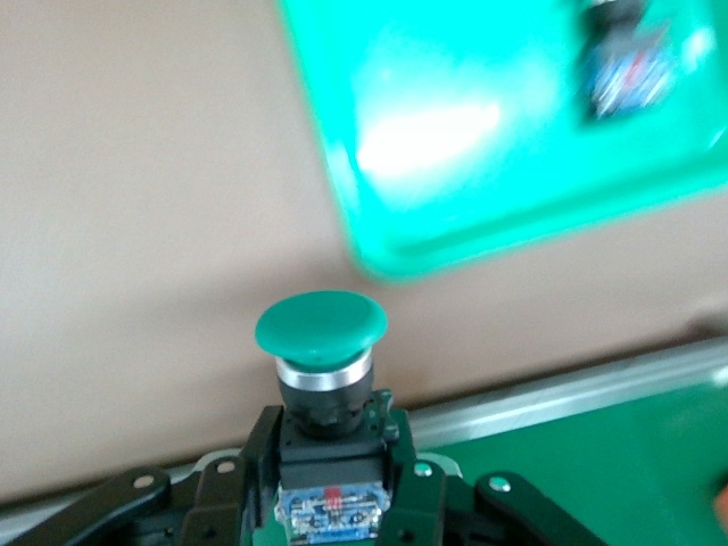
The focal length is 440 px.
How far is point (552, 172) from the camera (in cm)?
26.8
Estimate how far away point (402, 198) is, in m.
0.269
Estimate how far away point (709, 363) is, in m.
0.216
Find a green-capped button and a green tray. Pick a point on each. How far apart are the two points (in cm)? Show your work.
Green-capped button: pixel (316, 330), depth ≈ 12.9 cm
Green tray: pixel (466, 154), depth ≈ 26.7 cm
Offset in the image plane ≈ 11.7 cm
Depth offset = 26.7 - 12.9 = 13.8 cm
Distance = √(offset in the image plane² + depth offset²) = √(11.7² + 13.8²) = 18.1 cm
